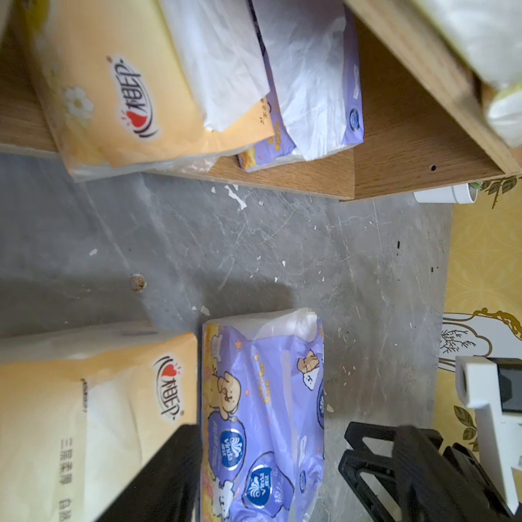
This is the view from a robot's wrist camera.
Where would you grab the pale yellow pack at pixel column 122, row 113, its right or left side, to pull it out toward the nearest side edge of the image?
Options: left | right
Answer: left
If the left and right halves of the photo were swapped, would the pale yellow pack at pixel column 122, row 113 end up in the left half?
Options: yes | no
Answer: no
